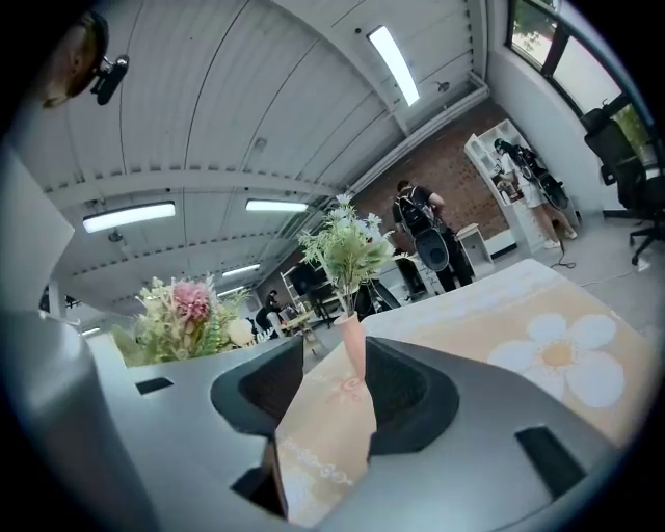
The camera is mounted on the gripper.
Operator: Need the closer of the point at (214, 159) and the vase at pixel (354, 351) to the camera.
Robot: the vase at pixel (354, 351)
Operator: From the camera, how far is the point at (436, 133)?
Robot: 213.1 centimeters
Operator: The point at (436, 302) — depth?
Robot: 42.3 centimeters
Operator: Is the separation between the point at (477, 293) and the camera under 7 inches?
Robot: nope
